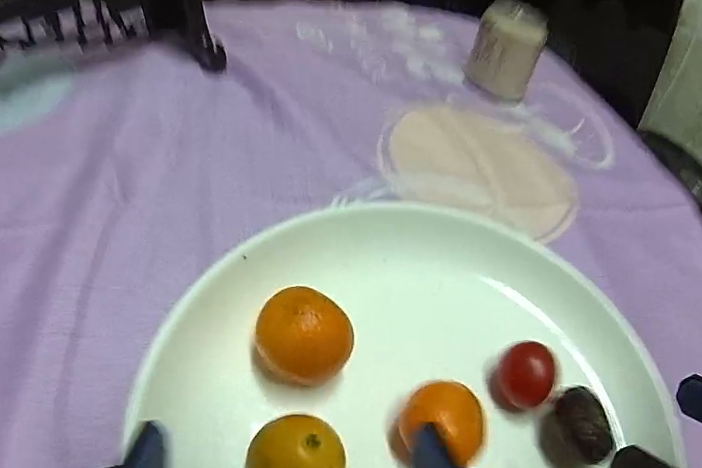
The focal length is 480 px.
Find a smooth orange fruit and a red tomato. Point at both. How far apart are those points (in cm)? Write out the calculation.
Smooth orange fruit: pixel (302, 336), depth ≈ 18.2 cm
Red tomato: pixel (526, 371), depth ≈ 19.2 cm
Difference across the image ≈ 10.2 cm
Depth difference = 19.2 - 18.2 = 1.0 cm
Distance = sqrt(difference across the image^2 + depth difference^2) = sqrt(10.2^2 + 1.0^2) = 10.2 cm
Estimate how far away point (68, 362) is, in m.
0.204
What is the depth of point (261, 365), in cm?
20.8
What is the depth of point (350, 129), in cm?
33.6
